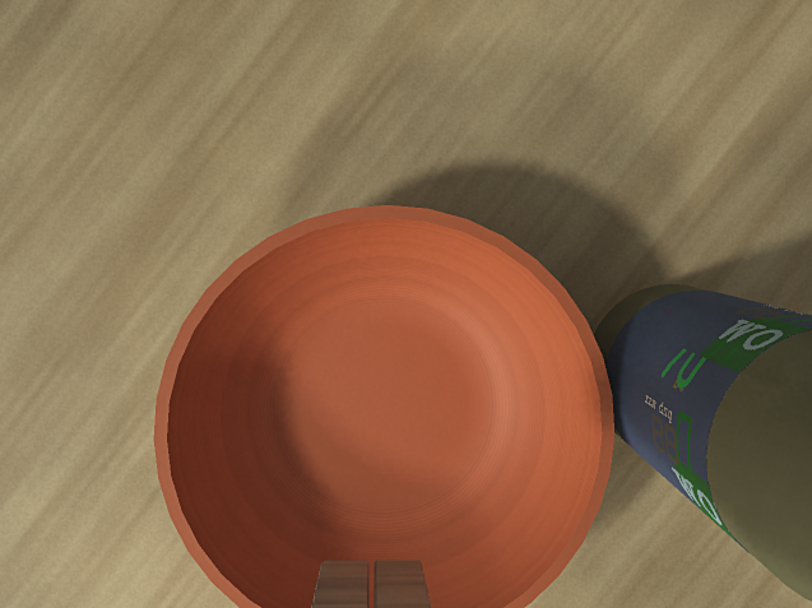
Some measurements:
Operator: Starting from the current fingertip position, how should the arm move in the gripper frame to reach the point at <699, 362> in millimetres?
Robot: Go 64 mm to the right, 31 mm up and 28 mm forward.
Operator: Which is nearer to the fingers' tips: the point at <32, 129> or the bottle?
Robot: It's the bottle that's closer.
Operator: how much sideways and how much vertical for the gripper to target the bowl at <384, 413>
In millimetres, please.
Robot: Roughly 3 mm to the right and 4 mm up.
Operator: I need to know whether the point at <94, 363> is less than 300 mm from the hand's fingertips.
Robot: yes
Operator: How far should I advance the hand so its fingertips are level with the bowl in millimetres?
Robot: I'd say 79 mm.
